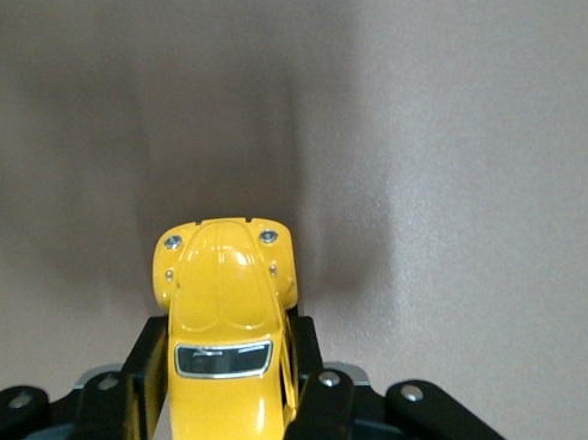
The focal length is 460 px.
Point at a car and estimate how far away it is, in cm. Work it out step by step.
Pixel: (226, 287)
Endpoints: (168, 336), (288, 336)
Apparent size = 288 - 168 = 120 px
True size: about 3.4 cm
Distance = focal length * true size / apparent size = 460 * 3.4 / 120 = 13.0 cm
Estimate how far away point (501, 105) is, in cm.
15.1
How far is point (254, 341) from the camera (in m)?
0.127
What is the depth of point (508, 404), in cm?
16.4
